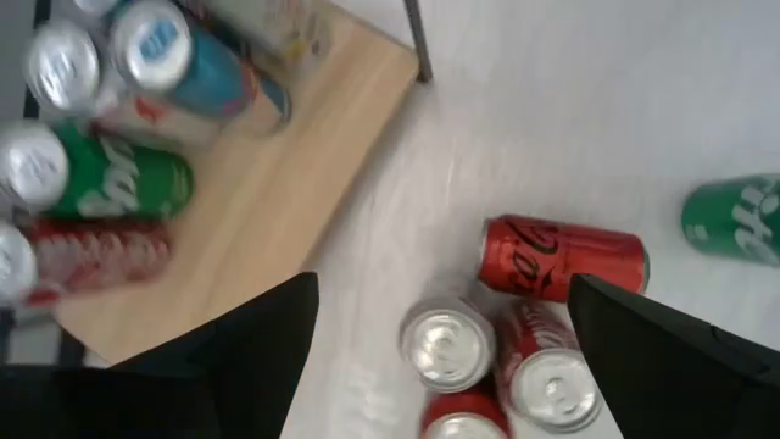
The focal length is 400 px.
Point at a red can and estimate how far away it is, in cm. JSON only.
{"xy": [538, 250], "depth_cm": 29.7}
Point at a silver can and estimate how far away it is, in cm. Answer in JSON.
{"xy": [447, 335], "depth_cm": 25.1}
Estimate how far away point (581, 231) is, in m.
0.306
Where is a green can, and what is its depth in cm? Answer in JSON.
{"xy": [729, 209], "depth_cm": 27.0}
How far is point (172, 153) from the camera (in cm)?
33.9
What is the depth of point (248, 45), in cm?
28.2
